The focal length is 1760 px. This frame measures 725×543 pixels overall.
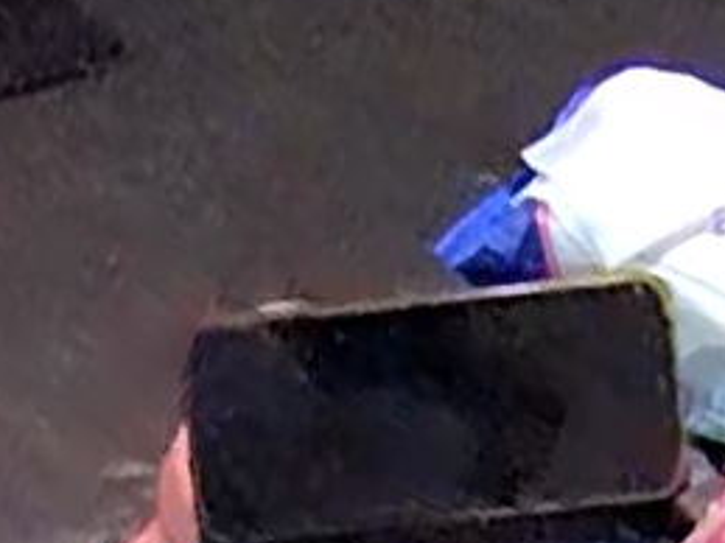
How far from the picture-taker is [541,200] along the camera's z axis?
2.063 feet

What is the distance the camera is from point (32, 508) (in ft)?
4.250

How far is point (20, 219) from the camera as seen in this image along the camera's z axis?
1648 mm

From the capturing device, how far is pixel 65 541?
127.4 centimetres
